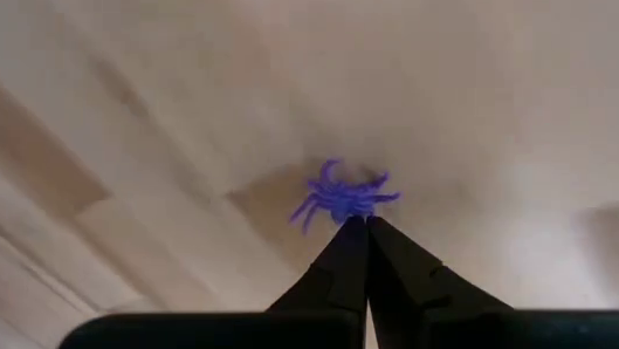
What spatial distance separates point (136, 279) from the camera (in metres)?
0.175

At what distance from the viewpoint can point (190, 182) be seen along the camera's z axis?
0.127 metres

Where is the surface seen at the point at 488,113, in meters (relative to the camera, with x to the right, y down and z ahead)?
(0.041, -0.014, 0.083)

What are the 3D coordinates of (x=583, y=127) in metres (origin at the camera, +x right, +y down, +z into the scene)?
(0.060, -0.010, 0.079)

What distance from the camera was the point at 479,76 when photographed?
0.079 metres

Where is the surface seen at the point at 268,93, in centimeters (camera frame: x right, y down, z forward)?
(-1.0, -2.1, 9.8)

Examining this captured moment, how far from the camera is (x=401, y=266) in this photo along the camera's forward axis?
72mm

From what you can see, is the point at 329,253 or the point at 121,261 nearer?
the point at 329,253

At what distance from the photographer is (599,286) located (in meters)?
0.103

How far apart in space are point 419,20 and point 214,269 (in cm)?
12.0

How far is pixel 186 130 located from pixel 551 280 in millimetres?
116

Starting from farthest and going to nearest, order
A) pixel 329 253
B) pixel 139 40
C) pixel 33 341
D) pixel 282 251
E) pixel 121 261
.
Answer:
pixel 33 341, pixel 121 261, pixel 282 251, pixel 139 40, pixel 329 253

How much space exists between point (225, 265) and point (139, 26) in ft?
0.293

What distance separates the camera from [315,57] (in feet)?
0.290

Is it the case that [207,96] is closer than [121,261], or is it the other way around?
[207,96]

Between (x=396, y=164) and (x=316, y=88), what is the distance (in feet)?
0.095

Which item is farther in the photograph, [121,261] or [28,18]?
[121,261]

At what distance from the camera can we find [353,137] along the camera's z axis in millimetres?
98

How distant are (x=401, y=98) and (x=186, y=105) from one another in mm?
60

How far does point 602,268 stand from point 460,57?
7.3 centimetres

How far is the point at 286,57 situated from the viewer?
9.1 centimetres

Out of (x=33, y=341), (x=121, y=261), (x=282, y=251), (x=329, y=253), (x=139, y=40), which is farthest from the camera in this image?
(x=33, y=341)

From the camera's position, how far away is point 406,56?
82 mm
